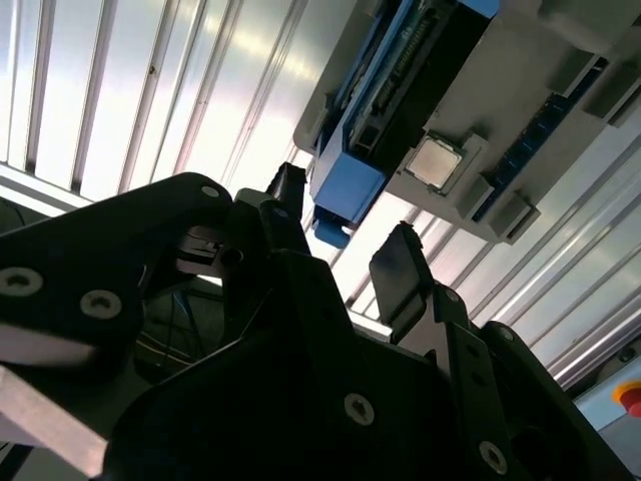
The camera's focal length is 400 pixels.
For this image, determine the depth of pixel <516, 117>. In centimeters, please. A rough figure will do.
30
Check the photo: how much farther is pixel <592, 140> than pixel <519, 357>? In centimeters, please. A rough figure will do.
20
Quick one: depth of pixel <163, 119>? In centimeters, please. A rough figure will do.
32
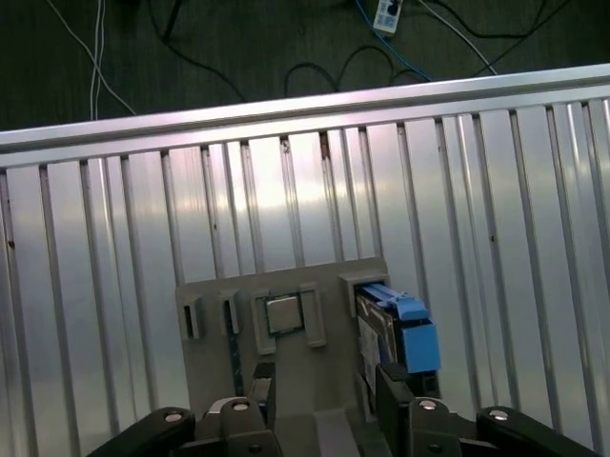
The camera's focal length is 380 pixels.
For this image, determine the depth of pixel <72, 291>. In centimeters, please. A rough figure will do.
37
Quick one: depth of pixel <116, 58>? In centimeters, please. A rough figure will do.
122
